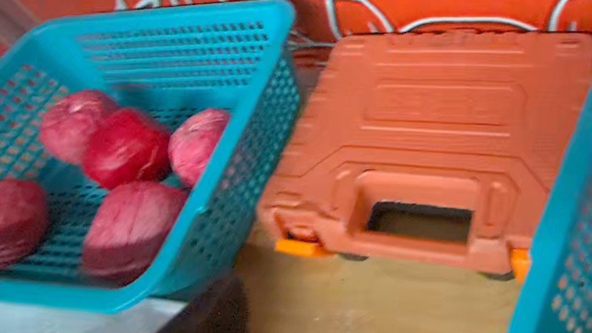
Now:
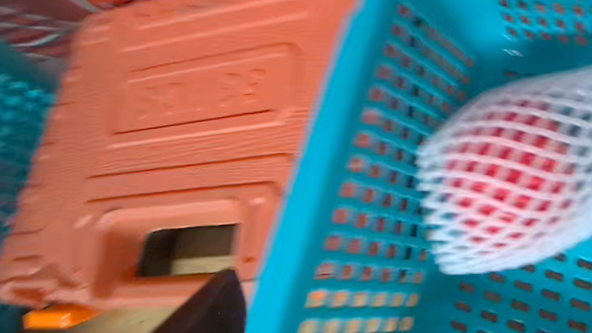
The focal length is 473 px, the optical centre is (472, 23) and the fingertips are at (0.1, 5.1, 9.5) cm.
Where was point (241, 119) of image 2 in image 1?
[477, 127]
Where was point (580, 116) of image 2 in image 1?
out of view
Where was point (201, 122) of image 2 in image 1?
[443, 123]
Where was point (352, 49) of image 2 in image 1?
out of view
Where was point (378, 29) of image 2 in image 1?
out of view
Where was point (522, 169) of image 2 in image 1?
out of view
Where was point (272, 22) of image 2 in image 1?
[502, 66]
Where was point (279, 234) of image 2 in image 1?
[552, 201]
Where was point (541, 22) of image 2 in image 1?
out of view
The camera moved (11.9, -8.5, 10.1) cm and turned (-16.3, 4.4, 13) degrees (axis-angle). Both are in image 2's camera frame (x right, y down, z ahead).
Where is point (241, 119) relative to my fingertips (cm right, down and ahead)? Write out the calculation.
In image 1: (477, 127)
Lens distortion: small
Without the rotation = (477, 127) rotated by (16.3, -4.4, -13) degrees = (449, -8)
Disparity in x = 449 − 241 = 208 px
Pixels from centre = 449 − 472 = -23 px
Depth = (focal length × move right − pixels from centre × move ahead) ÷ disparity = (473 × 11.9 − (-23) × 10.1) ÷ 208 = (5628.7 − (-232.3)) ÷ 208 = 5861 ÷ 208 = 28.2 cm
Right of the camera ≈ -13.8 cm
Down from the camera ≈ 5.3 cm
From the fingertips = (right, down, depth) − fingertips = (-13.8, 5.3, 28.2) − (0.1, 5.1, 9.5) = (-13.9, 0.2, 18.7) cm
Would closing now pinch that exact spot? no
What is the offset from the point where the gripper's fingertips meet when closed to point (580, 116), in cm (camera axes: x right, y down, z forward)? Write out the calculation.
In image 1: out of view, so can't triangulate
Depth ≈ 22.0 cm
Right of the camera ≈ 5.0 cm
Down from the camera ≈ 4.0 cm
From the fingertips = (right, down, depth) − fingertips = (5.0, 4.0, 22.0) − (0.1, 5.1, 9.5) = (4.9, -1.1, 12.5) cm
Would closing now pinch that exact spot? no
